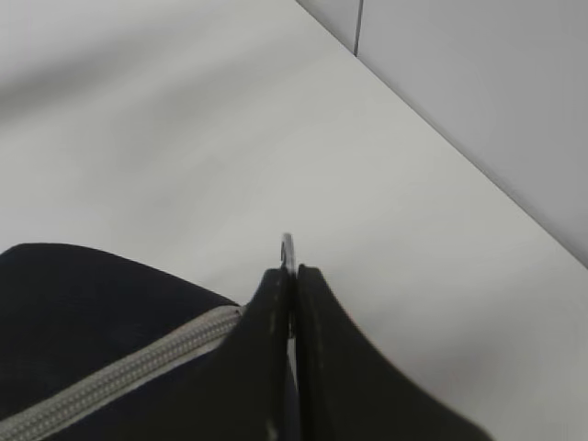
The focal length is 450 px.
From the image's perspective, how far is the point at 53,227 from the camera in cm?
38.4

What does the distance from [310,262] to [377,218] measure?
0.067m

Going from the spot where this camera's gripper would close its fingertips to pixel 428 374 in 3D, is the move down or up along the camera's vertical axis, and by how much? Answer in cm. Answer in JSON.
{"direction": "down", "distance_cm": 8.9}

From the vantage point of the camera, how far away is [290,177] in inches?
15.69

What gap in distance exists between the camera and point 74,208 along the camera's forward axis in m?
0.393

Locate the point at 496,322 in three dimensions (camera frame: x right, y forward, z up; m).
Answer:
(0.141, 0.320, -0.083)

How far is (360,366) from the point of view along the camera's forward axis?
74 millimetres

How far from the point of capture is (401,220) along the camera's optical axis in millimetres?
368

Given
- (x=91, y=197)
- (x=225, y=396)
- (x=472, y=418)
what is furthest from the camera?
(x=91, y=197)

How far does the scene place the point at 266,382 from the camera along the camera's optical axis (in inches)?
2.74

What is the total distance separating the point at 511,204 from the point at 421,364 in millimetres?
155

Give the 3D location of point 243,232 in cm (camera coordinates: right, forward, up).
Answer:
(-4.3, 37.3, -2.4)

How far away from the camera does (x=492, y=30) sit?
31.5 cm

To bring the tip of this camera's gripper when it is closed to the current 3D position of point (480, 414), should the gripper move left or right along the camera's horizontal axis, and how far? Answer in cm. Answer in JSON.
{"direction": "right", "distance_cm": 11.8}

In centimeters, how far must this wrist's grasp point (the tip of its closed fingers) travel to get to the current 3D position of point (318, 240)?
24.2

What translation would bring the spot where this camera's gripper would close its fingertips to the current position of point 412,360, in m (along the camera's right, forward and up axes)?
(0.080, 0.188, -0.082)

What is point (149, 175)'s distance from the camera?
40.8cm

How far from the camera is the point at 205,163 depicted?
0.413 metres

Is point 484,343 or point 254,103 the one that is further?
point 254,103

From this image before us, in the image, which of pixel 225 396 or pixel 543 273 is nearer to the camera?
pixel 225 396

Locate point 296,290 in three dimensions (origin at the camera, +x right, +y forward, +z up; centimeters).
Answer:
(0.0, 10.2, -2.0)

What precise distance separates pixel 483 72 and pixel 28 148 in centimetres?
40.7

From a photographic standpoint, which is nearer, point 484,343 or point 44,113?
point 484,343

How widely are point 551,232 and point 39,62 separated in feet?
1.737

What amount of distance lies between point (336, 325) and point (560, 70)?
0.897 ft

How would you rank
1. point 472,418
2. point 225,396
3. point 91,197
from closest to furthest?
point 225,396, point 472,418, point 91,197
